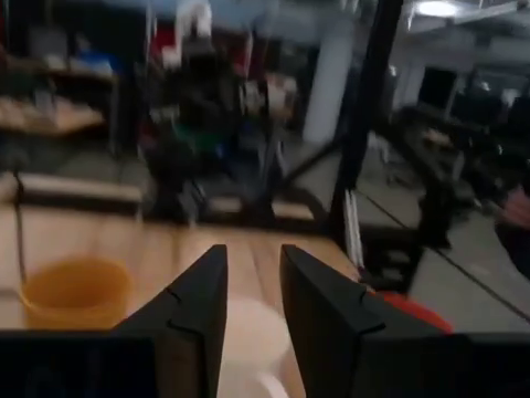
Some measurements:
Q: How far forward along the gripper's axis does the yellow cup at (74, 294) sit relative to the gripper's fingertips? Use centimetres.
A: 18.3 centimetres
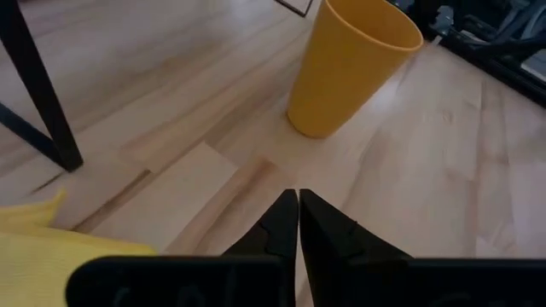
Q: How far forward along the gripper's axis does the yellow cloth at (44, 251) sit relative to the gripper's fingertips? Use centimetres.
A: 2.4 centimetres
